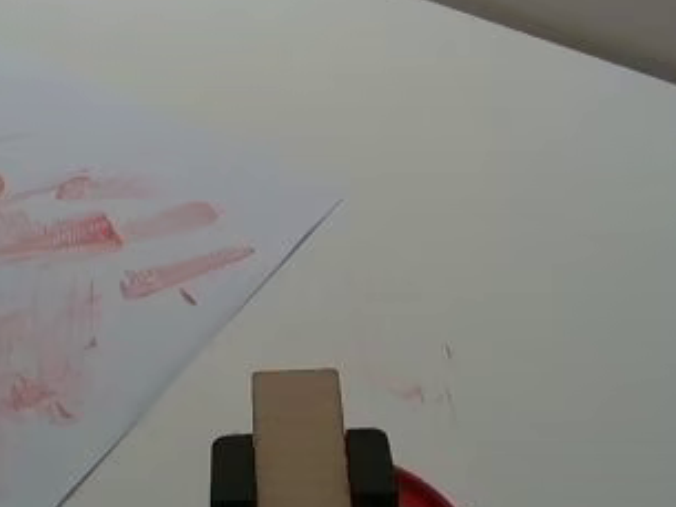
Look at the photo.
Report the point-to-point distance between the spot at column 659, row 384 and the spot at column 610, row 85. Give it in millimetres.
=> About 137 millimetres.
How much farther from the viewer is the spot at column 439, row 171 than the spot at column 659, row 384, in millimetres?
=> About 55 millimetres.
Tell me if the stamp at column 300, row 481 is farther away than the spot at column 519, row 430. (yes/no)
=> No.
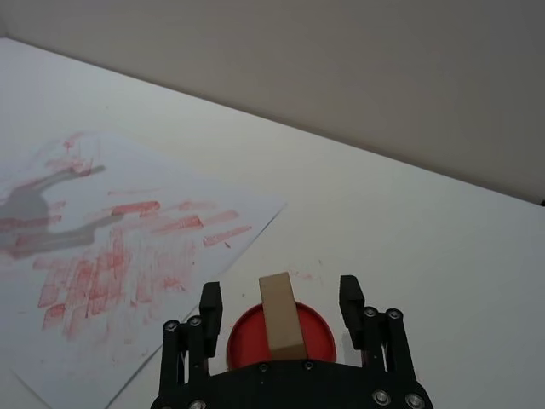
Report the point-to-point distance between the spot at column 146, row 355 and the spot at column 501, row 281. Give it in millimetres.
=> About 261 millimetres.
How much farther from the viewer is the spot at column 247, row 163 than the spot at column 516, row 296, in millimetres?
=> About 121 millimetres.
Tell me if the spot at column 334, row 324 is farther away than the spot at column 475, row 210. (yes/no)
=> No.
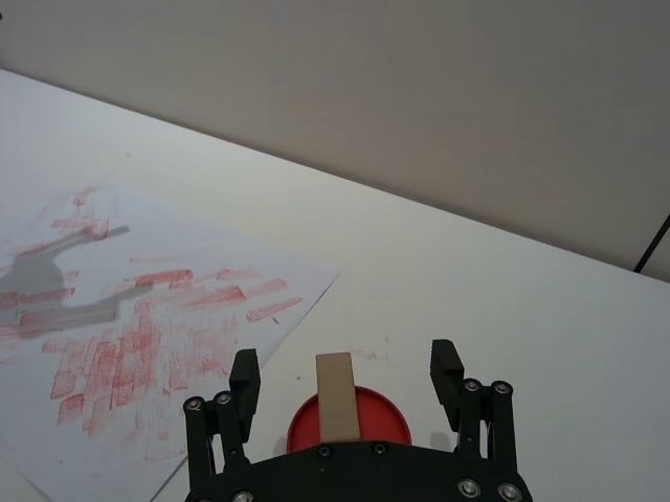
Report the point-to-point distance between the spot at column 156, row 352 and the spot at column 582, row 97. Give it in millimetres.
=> About 340 millimetres.
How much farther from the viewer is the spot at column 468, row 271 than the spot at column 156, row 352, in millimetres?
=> About 67 millimetres.
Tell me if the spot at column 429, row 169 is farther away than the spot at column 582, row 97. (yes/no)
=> Yes.
